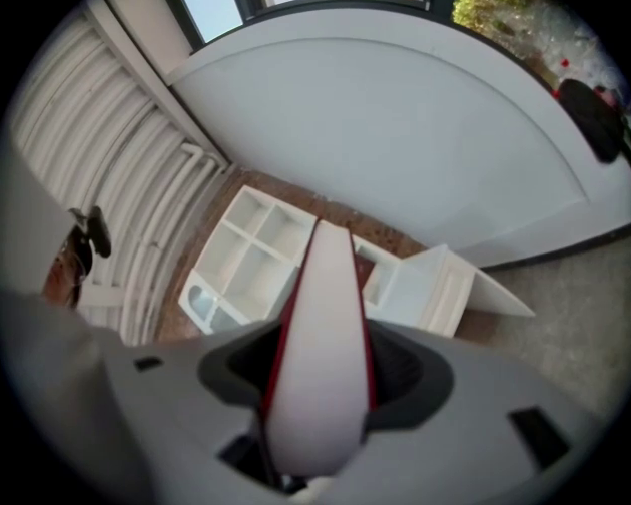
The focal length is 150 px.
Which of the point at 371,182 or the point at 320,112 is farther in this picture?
the point at 371,182

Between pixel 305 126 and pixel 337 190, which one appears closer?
pixel 305 126

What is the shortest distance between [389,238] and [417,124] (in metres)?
0.826

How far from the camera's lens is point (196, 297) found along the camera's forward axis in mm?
855

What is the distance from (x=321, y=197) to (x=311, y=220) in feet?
1.574

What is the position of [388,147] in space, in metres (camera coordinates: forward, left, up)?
(0.523, -0.307, 0.444)

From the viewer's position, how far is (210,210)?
136.1 centimetres

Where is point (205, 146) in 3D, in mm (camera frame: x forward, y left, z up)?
(1116, 1095, 1038)

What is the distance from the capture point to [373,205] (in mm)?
986

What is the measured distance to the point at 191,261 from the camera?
127.7cm

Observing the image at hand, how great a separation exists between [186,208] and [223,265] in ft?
2.543

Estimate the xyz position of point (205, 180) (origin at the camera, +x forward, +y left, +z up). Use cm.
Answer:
(126.0, 112.4, 72.3)

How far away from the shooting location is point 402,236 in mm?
1073

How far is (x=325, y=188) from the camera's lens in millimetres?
1110

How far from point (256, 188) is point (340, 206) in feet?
2.673

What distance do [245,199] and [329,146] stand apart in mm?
694

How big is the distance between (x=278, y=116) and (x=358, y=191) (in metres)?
0.654

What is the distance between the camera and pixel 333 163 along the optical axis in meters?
0.805

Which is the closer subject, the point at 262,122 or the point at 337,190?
the point at 262,122

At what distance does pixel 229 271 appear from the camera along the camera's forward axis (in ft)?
3.619

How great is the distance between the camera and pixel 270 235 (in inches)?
40.37

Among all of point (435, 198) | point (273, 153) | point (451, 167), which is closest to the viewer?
point (451, 167)

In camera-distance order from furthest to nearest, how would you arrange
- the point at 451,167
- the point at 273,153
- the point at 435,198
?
the point at 273,153
the point at 435,198
the point at 451,167
